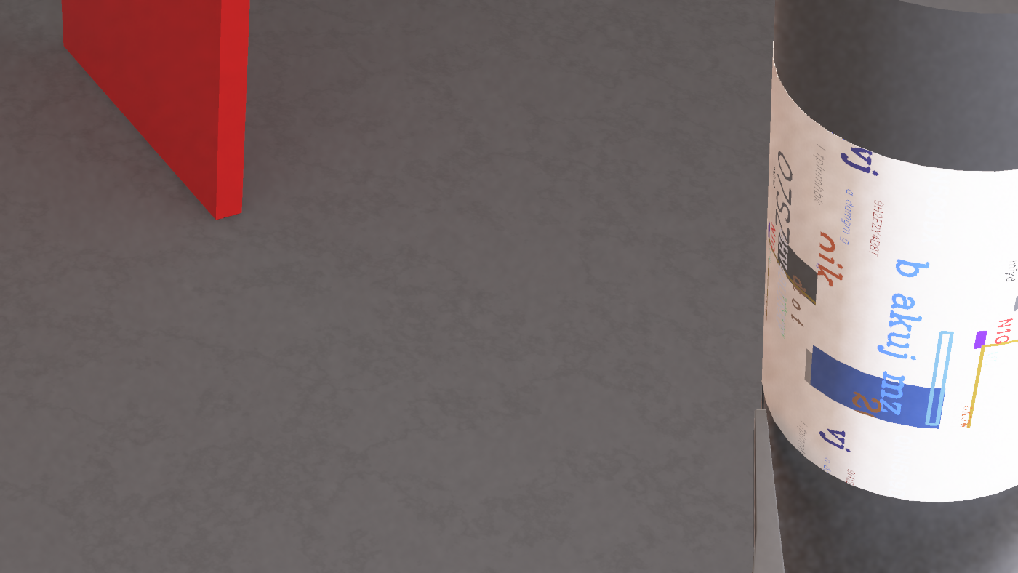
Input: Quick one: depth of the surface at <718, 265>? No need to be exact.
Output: 2.02 m
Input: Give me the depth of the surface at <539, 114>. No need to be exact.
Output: 2.27 m
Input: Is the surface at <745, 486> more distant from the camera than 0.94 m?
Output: Yep
